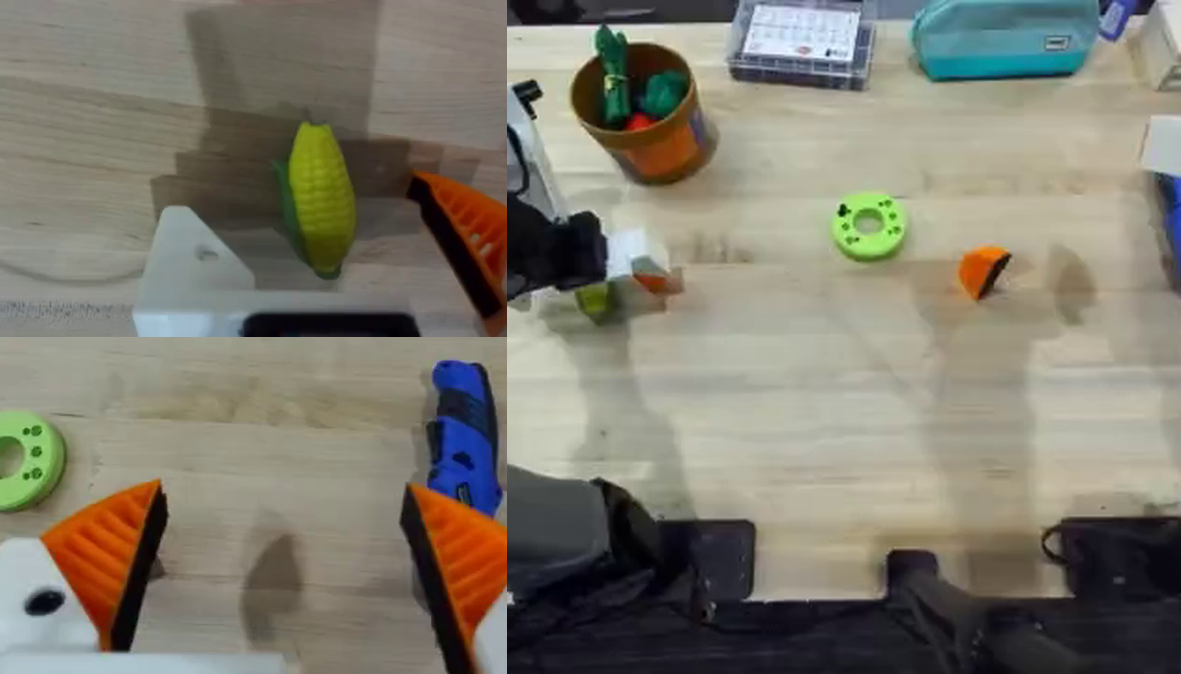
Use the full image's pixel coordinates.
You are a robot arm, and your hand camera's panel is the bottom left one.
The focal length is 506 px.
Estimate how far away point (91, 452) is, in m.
0.448
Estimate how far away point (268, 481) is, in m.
0.430
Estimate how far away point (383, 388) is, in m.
0.449
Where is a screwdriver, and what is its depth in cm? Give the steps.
Position in the image: (464, 436)
Endpoints: (427, 438), (497, 438)
Size in the image = 497 - 427 = 70 px
True size ≈ 5.3 cm
Depth = focal length * true size / size in the image = 506 * 5.3 / 70 = 38.3 cm
